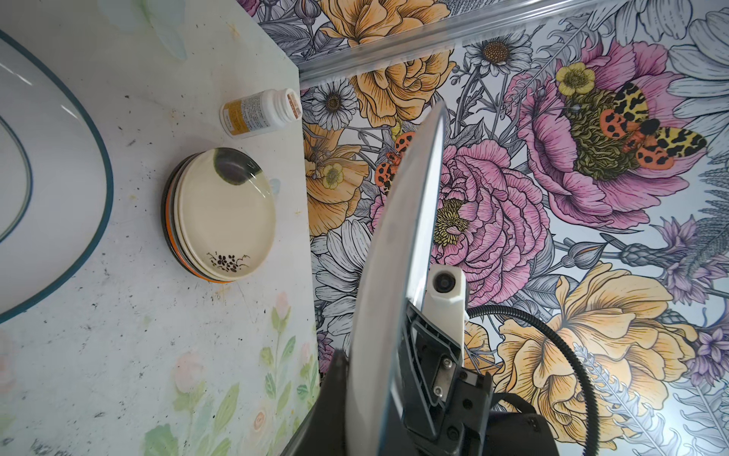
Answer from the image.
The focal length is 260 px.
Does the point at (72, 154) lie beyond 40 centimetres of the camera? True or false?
False
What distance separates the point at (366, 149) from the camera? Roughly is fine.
Its depth is about 61 centimetres.
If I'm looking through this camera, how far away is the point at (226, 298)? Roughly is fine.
Close to 35 centimetres.
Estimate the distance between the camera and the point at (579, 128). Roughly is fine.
Roughly 49 centimetres.
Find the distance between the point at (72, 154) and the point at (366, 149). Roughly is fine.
50 centimetres
